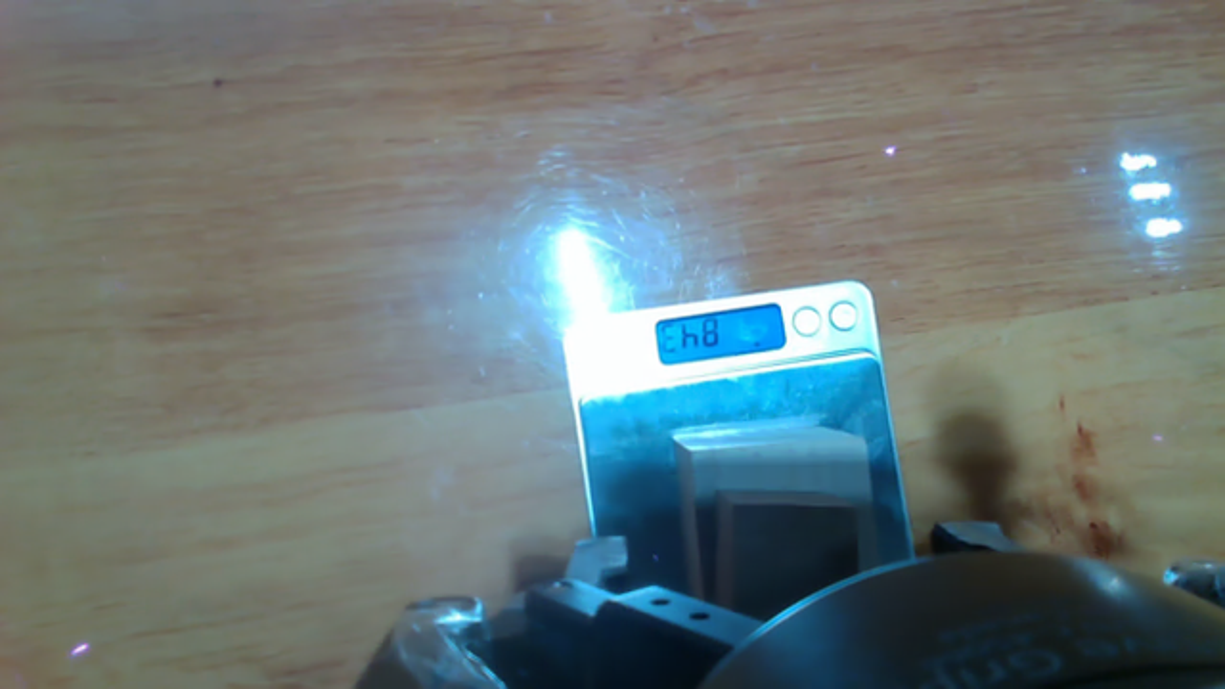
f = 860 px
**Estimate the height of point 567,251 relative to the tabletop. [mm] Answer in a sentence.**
It's 0 mm up.

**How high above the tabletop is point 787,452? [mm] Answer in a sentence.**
It's 66 mm up.

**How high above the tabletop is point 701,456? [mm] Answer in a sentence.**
It's 67 mm up.

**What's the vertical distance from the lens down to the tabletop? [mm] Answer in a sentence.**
The camera is at 302 mm.

